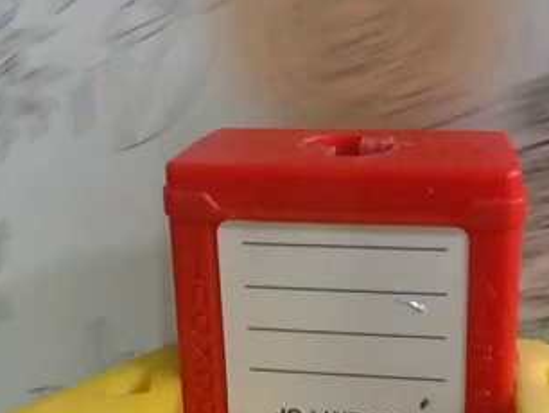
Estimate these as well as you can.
Depth reading at the spot at pixel (418,27) in m? Maybe 0.090 m.
Depth reading at the spot at pixel (517,6) in m? Maybe 0.084 m.
Depth reading at the spot at pixel (54,49) in m? Maybe 0.115 m.
Depth reading at the spot at pixel (331,26) in m? Maybe 0.095 m.
